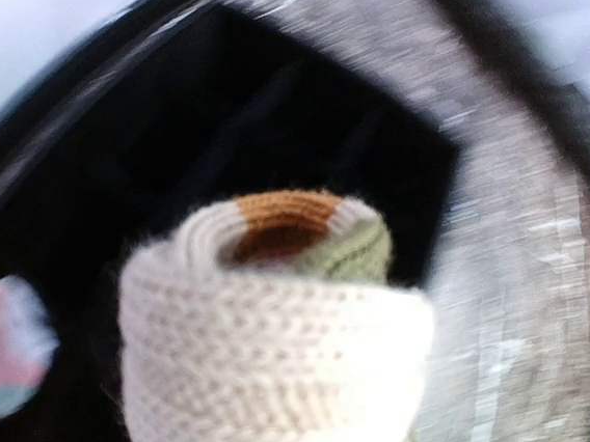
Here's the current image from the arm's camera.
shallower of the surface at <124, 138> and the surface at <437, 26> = the surface at <124, 138>
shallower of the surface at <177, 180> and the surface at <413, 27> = the surface at <177, 180>
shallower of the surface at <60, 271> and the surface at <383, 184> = the surface at <60, 271>
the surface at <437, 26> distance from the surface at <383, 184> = 46 cm
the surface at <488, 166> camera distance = 41 cm
